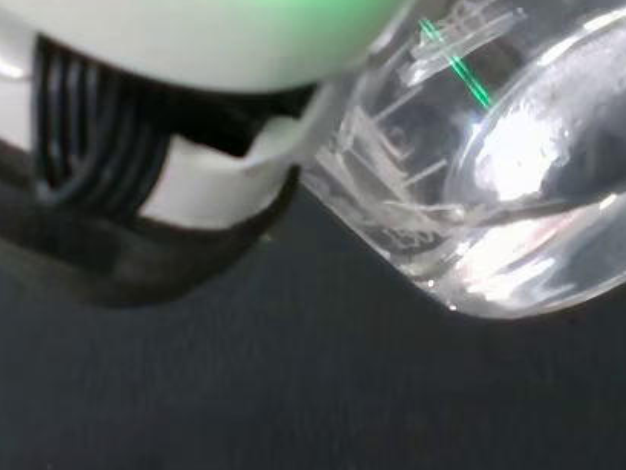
Which is nearer to us in this shot, the spot at pixel (61, 314) or the spot at pixel (586, 371)?
The spot at pixel (586, 371).
I want to know how far the spot at pixel (136, 438) is from the spot at pixel (262, 411). A rough figure will do.
Roughly 46 mm.
Depth of the spot at pixel (383, 407) from the viewer? A rough figure will do.
Roughly 281 mm.
